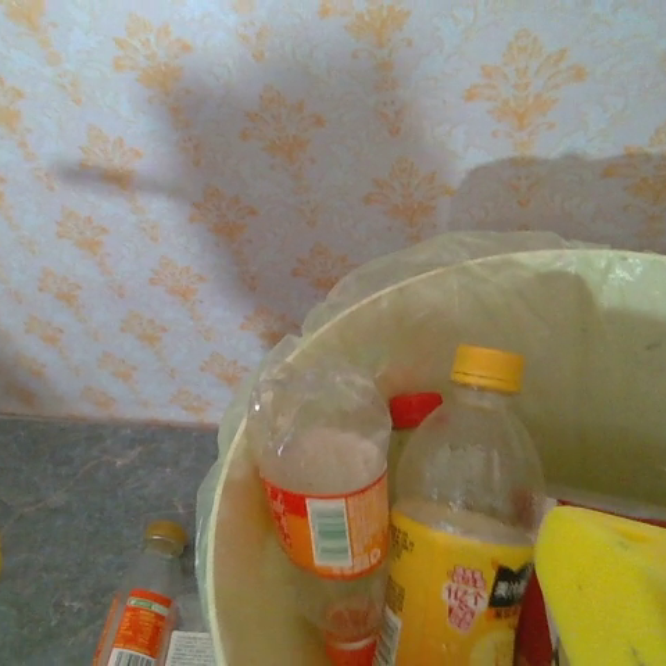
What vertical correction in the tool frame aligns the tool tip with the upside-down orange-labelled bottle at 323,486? Move the gripper 8.3 cm down.
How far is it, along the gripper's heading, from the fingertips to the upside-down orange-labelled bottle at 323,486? 10.3 cm.
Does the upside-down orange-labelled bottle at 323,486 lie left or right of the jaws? Right, I think.
